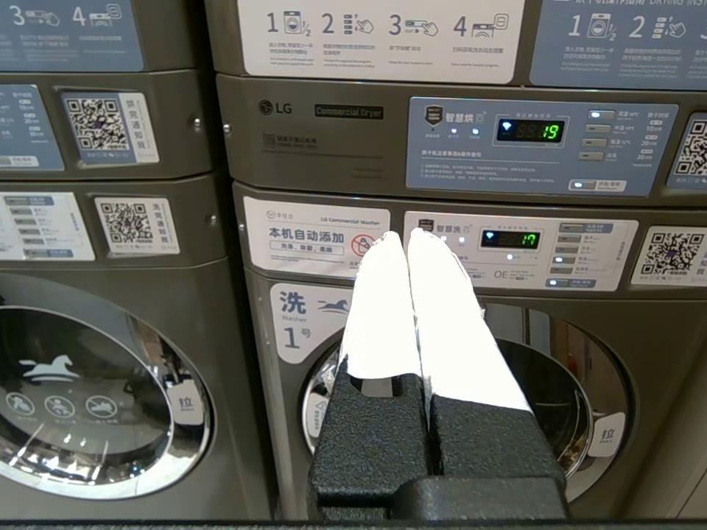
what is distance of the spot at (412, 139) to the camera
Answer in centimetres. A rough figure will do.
About 53 centimetres.

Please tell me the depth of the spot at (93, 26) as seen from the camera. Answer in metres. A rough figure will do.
Around 0.53 metres.

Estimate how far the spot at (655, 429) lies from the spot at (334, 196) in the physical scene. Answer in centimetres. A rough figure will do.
That's roughly 67 centimetres.

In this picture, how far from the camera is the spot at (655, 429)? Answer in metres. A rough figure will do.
Looks like 0.79 metres.

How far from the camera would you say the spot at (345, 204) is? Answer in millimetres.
The depth is 590 millimetres.

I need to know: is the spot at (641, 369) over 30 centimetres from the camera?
Yes

